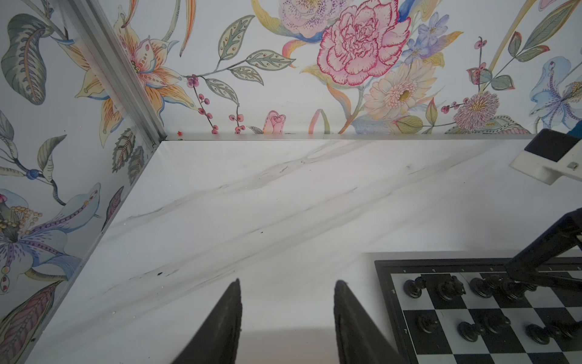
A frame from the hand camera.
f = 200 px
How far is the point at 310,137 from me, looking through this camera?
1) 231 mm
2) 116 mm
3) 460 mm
3
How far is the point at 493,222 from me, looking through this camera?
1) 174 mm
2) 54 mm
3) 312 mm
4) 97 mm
3
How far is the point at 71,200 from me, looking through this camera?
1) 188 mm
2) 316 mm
2
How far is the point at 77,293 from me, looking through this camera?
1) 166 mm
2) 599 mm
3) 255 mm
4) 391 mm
3
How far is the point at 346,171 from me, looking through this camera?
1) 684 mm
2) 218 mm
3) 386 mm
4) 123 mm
3
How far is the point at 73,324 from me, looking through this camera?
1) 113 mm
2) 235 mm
2
